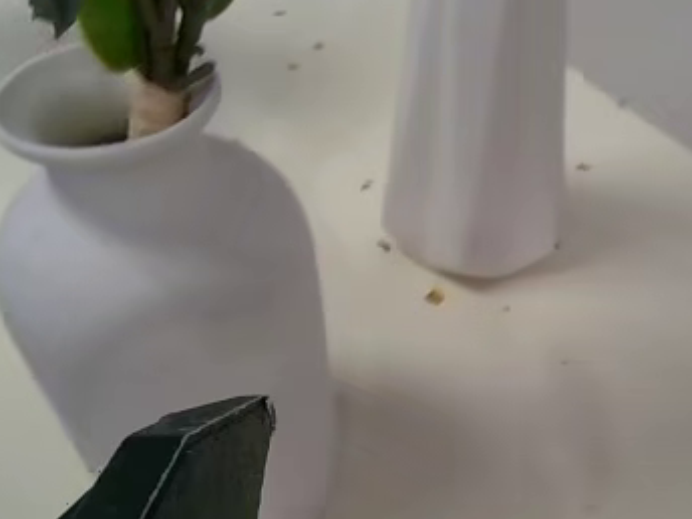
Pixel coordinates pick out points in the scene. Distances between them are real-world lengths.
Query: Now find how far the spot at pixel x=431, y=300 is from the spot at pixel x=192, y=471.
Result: 24.7 centimeters
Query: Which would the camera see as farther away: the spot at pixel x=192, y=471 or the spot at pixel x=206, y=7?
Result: the spot at pixel x=206, y=7
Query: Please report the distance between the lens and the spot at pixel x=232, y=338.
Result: 18.3 centimeters
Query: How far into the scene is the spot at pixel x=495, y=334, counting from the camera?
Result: 30.0 centimeters
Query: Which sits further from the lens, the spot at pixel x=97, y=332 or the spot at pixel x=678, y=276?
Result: the spot at pixel x=678, y=276
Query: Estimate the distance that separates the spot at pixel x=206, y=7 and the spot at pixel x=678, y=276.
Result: 23.2 centimeters
